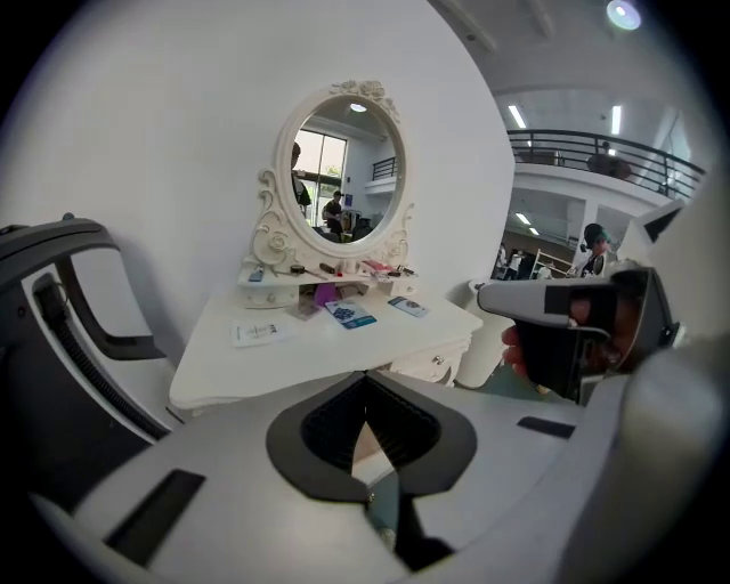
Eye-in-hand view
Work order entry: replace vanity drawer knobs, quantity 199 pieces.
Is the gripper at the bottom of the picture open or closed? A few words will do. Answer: Mostly closed, with a narrow gap
For point (x=419, y=167) and point (x=397, y=327), how much farther from the camera is the first? Answer: 14.9 cm.
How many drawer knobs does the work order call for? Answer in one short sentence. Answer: The work order calls for 199 pieces.
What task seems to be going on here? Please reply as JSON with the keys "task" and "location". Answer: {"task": "using a gripper to handle or tidy small items, though nothing has clearly been picked up yet", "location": "a white dressing table"}
which is deeper point (x=485, y=270) or point (x=383, y=357) Answer: Point (x=485, y=270).
Give me the depth of point (x=235, y=268). Answer: 49.3 cm.
closer to camera: point (x=273, y=411) or the tabletop @ (x=298, y=348)? Answer: Point (x=273, y=411).
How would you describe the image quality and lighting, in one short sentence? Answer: The scene is brightly lit and fairly clear, with strong fisheye distortion and dark corners.
